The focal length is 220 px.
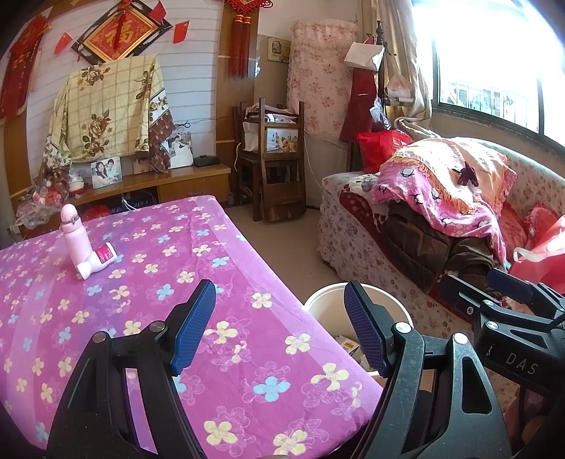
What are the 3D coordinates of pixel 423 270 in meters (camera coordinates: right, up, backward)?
(0.446, -0.123, -0.563)

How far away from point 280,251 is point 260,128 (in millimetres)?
830

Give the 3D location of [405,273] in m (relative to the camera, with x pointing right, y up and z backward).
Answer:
(0.412, -0.139, -0.620)

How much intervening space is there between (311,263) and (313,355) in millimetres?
948

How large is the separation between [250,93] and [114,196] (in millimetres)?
1383

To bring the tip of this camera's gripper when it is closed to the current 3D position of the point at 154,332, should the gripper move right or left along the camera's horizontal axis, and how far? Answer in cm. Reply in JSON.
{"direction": "left", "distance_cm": 5.1}

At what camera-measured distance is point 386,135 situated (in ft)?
3.057

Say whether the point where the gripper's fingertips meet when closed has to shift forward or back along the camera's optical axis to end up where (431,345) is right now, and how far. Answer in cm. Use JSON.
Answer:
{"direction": "back", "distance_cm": 6.5}

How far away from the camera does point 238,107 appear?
1.604 metres

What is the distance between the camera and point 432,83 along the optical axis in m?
1.109

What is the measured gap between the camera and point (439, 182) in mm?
618

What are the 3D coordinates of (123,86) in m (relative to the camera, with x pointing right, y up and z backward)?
(-1.105, 1.017, -0.971)

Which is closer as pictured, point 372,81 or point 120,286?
point 120,286

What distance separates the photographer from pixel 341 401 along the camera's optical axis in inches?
7.92

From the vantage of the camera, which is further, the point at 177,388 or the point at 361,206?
the point at 361,206

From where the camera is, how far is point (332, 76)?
1379 millimetres

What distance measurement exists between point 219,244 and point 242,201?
4.706 ft

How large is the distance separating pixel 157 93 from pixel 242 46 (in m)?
0.845

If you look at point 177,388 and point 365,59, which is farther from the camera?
point 365,59

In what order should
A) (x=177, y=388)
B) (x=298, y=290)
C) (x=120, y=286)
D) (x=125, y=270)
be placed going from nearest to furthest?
(x=177, y=388)
(x=120, y=286)
(x=125, y=270)
(x=298, y=290)

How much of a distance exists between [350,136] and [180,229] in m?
1.377

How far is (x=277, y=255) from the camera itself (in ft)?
4.173

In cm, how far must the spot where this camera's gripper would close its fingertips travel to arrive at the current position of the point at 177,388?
22.6

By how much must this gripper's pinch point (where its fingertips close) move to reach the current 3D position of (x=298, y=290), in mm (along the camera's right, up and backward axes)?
(90, -249, -889)

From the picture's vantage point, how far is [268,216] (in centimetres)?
158.3

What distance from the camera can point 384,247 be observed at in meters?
0.714

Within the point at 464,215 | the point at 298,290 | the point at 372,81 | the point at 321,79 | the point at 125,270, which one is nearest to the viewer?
the point at 125,270
